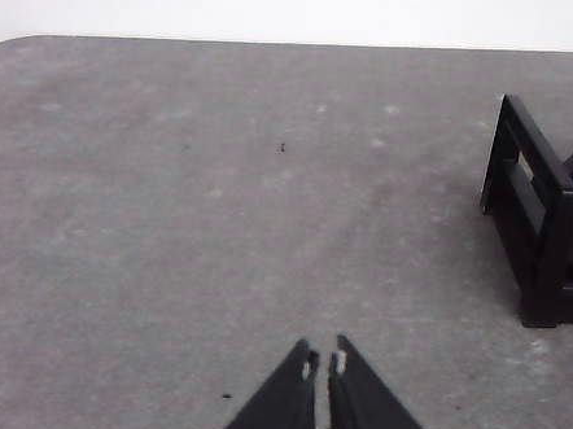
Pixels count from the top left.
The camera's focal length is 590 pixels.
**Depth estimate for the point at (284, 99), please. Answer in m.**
About 0.561 meters

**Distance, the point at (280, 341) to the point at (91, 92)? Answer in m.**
About 0.381 meters

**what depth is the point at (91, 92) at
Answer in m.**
About 0.574 meters

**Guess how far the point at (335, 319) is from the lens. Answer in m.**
About 0.304 meters

